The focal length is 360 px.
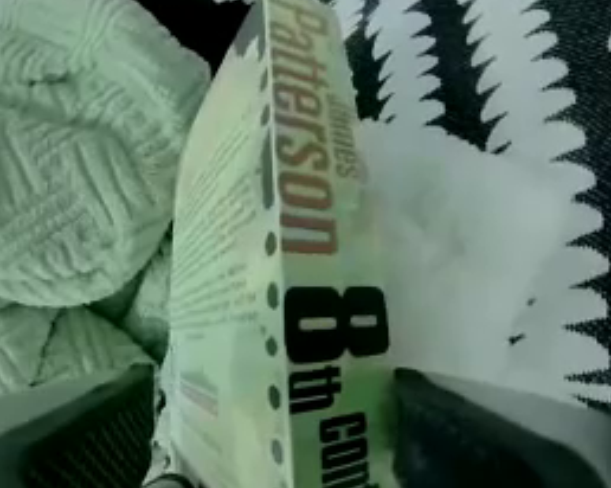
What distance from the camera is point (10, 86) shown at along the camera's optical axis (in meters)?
0.239

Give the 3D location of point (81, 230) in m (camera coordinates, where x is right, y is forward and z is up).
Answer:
(-0.172, 0.245, 0.006)

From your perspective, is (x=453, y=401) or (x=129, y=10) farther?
(x=129, y=10)

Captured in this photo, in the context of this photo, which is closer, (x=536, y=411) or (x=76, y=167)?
(x=536, y=411)

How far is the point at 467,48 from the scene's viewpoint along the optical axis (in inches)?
6.87

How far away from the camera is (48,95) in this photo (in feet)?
0.797

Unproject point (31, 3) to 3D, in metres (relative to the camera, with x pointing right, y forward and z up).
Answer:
(-0.260, 0.236, 0.226)

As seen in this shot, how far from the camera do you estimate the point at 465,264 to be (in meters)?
0.153

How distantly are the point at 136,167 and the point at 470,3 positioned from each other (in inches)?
9.89

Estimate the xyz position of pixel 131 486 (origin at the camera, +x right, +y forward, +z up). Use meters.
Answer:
(-0.044, 0.081, -0.066)

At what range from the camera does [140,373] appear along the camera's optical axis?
8.8cm

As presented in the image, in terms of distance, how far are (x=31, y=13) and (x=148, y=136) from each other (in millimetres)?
192

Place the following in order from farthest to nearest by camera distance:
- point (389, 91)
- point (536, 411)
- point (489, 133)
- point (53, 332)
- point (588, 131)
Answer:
point (53, 332) > point (389, 91) > point (489, 133) > point (588, 131) > point (536, 411)

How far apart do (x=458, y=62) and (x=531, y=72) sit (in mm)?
46

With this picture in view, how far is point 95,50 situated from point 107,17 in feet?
0.102

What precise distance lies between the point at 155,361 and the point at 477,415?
317 millimetres

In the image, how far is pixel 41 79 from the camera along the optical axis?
24.5cm

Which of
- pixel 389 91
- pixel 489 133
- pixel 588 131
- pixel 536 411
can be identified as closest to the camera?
pixel 536 411

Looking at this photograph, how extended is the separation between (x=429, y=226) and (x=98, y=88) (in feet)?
0.885

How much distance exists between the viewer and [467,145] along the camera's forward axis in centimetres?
15.9

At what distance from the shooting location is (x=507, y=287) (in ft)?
0.459

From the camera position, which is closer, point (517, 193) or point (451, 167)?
point (517, 193)

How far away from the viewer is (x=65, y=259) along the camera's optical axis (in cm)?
24.2
